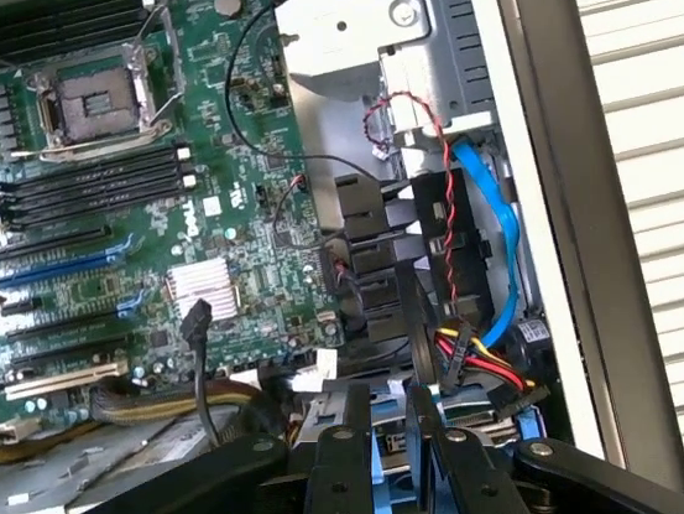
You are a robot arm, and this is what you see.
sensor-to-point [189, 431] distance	0.307 m
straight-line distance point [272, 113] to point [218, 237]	0.102 m
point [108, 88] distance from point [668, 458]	0.420 m
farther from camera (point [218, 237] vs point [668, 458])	point [218, 237]
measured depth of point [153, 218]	0.372 m
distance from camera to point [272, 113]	0.371 m
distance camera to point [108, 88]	0.374 m
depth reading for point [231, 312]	0.358 m
